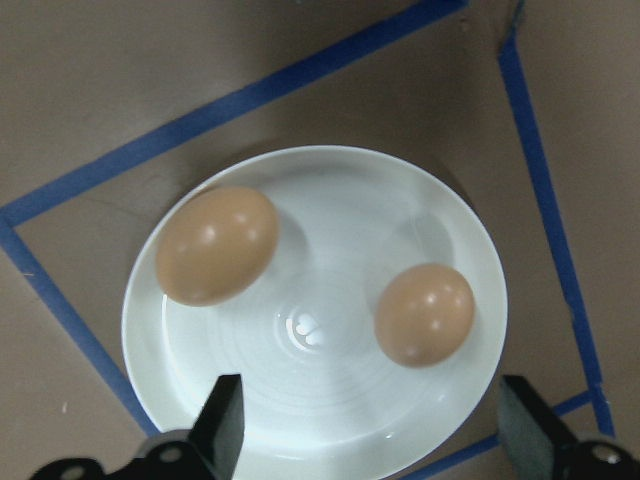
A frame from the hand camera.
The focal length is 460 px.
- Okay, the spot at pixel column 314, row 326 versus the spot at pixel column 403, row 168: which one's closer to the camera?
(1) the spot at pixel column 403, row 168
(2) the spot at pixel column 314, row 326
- 1
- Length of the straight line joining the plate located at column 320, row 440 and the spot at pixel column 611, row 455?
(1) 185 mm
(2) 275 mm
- 1
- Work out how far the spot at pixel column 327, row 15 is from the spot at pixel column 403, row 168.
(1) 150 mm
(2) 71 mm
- 2
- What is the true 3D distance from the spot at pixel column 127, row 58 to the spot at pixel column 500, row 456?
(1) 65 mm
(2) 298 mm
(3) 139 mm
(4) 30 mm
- 2
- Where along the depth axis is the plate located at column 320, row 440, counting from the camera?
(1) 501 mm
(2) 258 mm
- 2
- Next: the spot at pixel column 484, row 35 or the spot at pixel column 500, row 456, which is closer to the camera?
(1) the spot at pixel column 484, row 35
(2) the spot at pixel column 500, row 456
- 1
